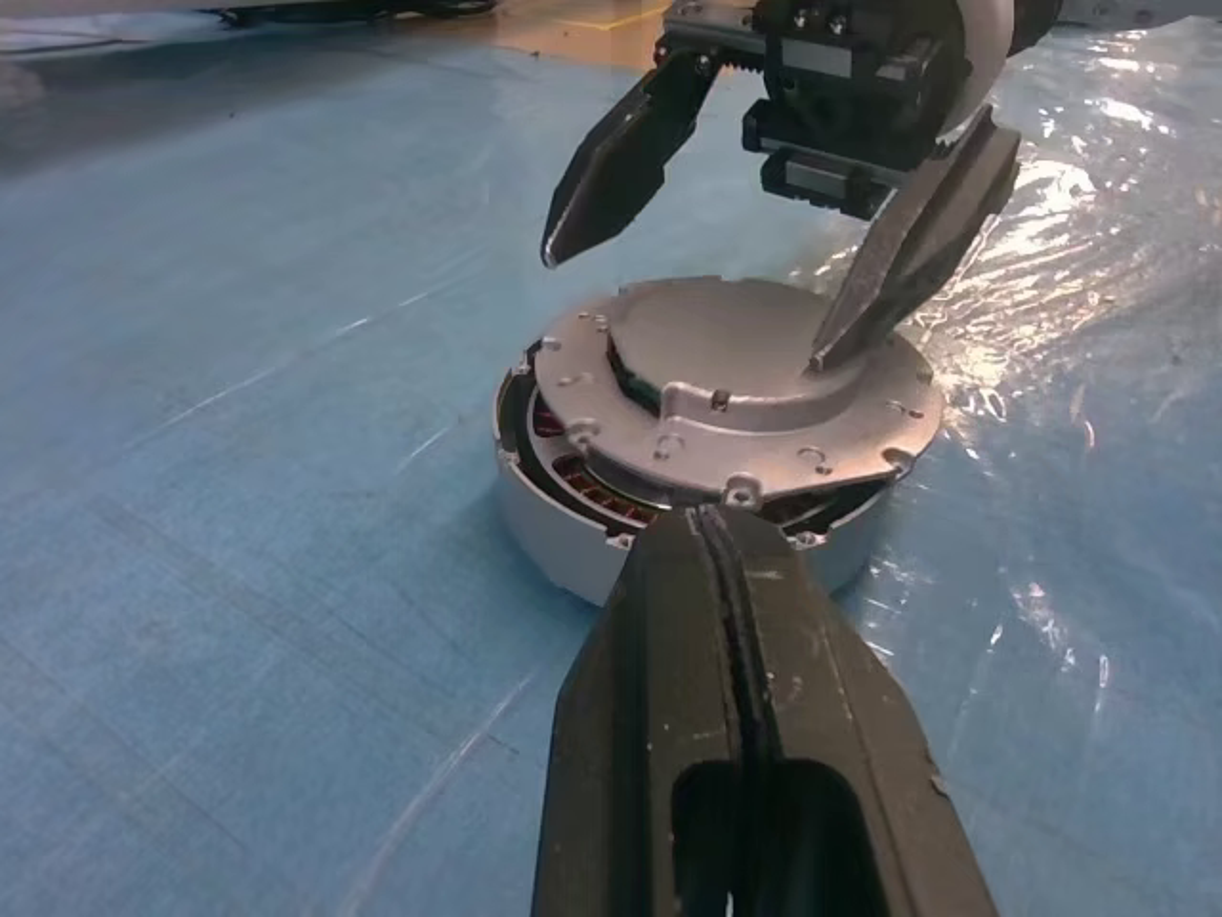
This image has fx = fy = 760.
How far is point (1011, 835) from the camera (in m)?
0.129
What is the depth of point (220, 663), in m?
0.158
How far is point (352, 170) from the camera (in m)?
0.382
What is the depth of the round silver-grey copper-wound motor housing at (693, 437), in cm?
15.6
